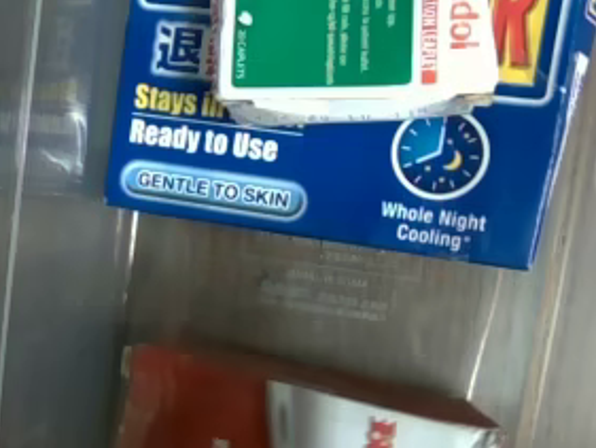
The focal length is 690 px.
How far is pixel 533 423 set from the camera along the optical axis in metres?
0.188

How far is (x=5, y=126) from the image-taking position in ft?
0.661

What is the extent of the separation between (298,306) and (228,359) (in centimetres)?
3.1

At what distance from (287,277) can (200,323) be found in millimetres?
29

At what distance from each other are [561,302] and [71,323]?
0.446ft

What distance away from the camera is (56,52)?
0.200 m

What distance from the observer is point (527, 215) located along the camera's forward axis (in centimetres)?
15.9

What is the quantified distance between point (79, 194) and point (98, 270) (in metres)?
0.023

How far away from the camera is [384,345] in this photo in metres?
0.191

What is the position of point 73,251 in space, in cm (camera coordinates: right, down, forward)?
(-6.7, 0.8, 19.9)

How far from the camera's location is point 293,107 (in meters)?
0.136

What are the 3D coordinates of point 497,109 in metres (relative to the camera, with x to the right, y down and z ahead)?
(0.043, -0.025, 0.160)

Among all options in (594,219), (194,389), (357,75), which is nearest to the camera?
(357,75)

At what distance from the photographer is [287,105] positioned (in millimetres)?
136

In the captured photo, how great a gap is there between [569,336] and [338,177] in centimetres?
7.7

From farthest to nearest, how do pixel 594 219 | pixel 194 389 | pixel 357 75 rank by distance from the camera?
pixel 594 219
pixel 194 389
pixel 357 75

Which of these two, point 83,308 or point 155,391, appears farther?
point 83,308

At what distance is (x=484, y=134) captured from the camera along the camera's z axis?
16.0 cm

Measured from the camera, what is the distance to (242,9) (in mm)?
137

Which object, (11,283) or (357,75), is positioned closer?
(357,75)

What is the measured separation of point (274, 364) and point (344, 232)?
0.042 meters

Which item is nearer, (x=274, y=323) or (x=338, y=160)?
(x=338, y=160)

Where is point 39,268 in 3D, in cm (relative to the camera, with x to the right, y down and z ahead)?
(-7.9, 1.3, 20.0)
